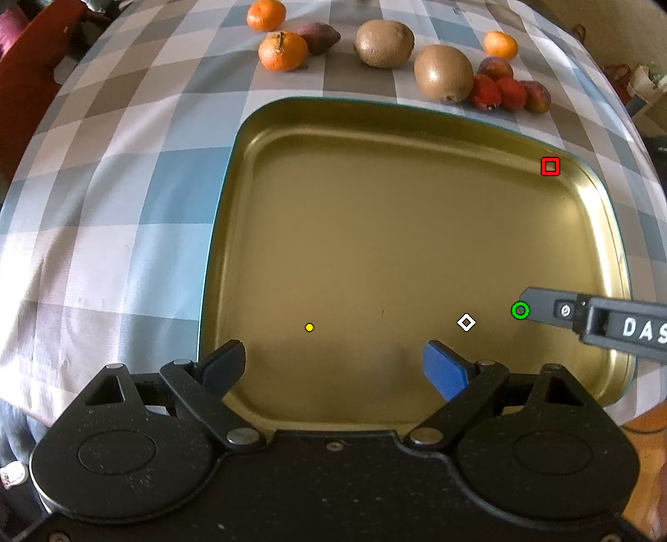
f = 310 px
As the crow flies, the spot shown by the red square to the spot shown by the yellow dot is 24 centimeters.
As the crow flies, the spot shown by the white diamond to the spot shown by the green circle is 4 centimeters.
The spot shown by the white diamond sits 19 centimeters from the camera.
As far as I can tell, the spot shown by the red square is 22 centimeters from the camera.
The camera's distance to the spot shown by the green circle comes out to 16 centimeters.
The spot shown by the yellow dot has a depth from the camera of 18 centimeters.
